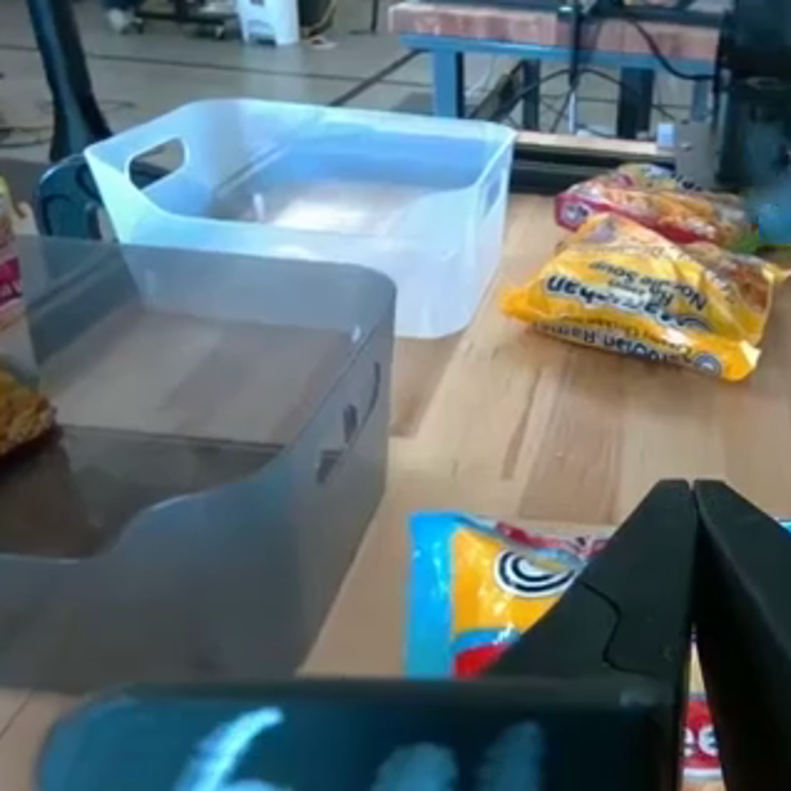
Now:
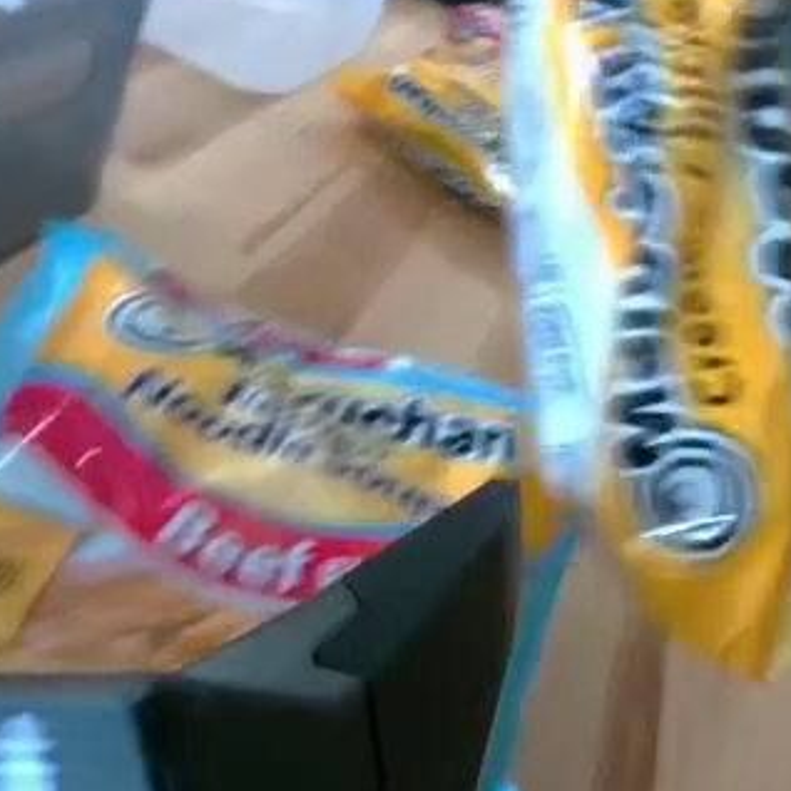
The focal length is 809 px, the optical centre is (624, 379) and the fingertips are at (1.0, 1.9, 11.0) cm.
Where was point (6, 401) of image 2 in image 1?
[456, 669]
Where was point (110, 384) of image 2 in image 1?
[527, 629]
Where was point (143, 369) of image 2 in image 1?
[544, 610]
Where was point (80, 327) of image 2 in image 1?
[480, 593]
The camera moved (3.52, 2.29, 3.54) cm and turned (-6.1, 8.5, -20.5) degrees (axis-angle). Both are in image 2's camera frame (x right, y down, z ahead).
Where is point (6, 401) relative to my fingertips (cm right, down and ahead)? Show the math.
In image 1: (456, 669)
Lens distortion: small
With the camera's turn undone = (456, 669) rotated by (6.1, -8.5, 20.5) degrees = (255, 489)
Shift in x = 255 - 6 = 249 px
Pixels from centre = 255 - 624 = -369 px
Depth = (focal length * move right - pixels from centre * move ahead) / shift = (809 * 3.52 - (-369) * 3.54) / 249 = (2847.68 - (-1306.26)) / 249 = 4153.94 / 249 = 16.7 cm
Right of the camera ≈ -13.0 cm
Down from the camera ≈ 0.5 cm
Offset = (right, down, depth) - fingertips = (-13.0, 0.5, 16.7) - (1.0, 1.9, 11.0) = (-14.0, -1.4, 5.7) cm
If I closed now, would that point be between the fingertips? no
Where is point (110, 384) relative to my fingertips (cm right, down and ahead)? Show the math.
In image 1: (527, 629)
Lens distortion: small
With the camera's turn undone = (527, 629) rotated by (6.1, -8.5, 20.5) degrees = (340, 475)
Shift in x = 340 - 110 = 230 px
Pixels from centre = 340 - 624 = -284 px
Depth = (focal length * move right - pixels from centre * move ahead) / shift = (809 * 3.52 - (-284) * 3.54) / 230 = (2847.68 - (-1005.36)) / 230 = 3853.04 / 230 = 16.8 cm
Right of the camera = (x - centre x) * depth / focal length = (110 - 624) * 16.8 / 809 = -10.7 cm
Down from the camera = (y - centre y) * depth / focal length = (384 - 379) * 16.8 / 809 = 0.1 cm
Offset = (right, down, depth) - fingertips = (-10.7, 0.1, 16.8) - (1.0, 1.9, 11.0) = (-11.7, -1.8, 5.8) cm
If I closed now, would that point be between the fingertips? no
